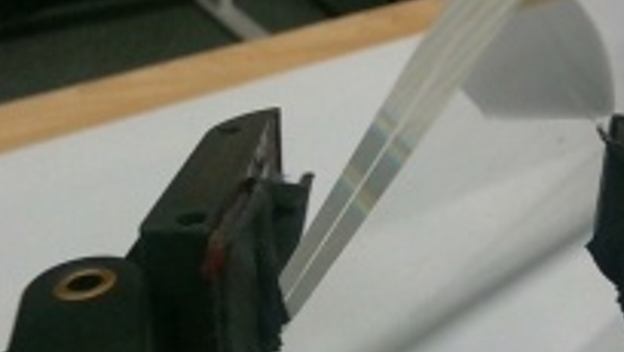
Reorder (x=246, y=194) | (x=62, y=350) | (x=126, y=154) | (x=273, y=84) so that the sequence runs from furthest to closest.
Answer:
(x=273, y=84) → (x=126, y=154) → (x=246, y=194) → (x=62, y=350)

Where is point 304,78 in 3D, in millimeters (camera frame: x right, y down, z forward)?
(-4, -61, 415)

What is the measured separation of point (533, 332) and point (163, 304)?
21.8 centimetres

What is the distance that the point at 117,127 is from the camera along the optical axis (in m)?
0.360

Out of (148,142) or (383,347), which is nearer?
(383,347)

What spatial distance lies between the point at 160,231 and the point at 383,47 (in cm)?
40.1

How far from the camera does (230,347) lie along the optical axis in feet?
0.247

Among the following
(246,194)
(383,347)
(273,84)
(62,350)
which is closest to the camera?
(62,350)

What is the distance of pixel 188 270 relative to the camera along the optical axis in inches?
2.83

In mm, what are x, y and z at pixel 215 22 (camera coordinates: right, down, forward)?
(-277, -450, 1968)

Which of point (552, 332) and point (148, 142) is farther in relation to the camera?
point (148, 142)

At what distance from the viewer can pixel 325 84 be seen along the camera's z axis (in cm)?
40.9

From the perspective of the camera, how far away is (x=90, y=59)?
174.7 centimetres

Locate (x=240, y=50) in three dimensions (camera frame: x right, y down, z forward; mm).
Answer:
(-49, -88, 469)

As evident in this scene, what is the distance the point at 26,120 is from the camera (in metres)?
0.384

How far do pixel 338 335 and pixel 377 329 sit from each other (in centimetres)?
1.6

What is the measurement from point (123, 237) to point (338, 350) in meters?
0.107

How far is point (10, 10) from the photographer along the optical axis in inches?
75.92

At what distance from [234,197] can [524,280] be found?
0.750ft

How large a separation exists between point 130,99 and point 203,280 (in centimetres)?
35.3

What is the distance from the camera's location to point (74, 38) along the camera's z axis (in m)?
1.829

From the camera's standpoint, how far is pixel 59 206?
1.012ft

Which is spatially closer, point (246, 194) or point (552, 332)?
point (246, 194)
